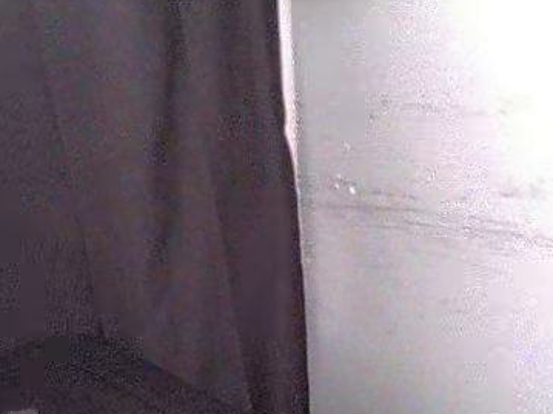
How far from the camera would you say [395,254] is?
814 millimetres

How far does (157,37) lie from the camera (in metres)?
0.826

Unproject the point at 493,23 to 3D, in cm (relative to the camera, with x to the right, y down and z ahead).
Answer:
(22.9, -19.3, 67.6)

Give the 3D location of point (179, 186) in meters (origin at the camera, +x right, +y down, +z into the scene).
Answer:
(-0.141, -0.028, 0.876)

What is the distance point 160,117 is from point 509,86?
44.3cm

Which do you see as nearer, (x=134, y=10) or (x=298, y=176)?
(x=134, y=10)

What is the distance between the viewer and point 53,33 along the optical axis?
767 mm

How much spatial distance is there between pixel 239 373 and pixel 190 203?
281 mm

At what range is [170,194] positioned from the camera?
2.862 feet

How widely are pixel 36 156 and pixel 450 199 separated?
528 mm

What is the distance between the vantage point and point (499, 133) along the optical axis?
690mm

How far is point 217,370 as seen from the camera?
3.074 ft

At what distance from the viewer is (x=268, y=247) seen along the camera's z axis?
35.15 inches

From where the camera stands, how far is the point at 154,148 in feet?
2.793

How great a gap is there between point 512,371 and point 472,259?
142 millimetres

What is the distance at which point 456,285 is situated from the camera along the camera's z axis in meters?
0.758

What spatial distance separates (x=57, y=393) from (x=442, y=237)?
498 millimetres

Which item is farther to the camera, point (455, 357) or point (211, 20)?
point (211, 20)

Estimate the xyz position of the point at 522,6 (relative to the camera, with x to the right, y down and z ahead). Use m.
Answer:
(0.250, -0.202, 0.652)

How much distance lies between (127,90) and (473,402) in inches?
24.03

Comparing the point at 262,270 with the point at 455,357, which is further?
the point at 262,270

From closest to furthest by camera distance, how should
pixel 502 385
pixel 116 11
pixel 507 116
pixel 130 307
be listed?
pixel 507 116
pixel 502 385
pixel 116 11
pixel 130 307

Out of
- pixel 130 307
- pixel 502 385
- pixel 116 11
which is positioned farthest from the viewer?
pixel 130 307
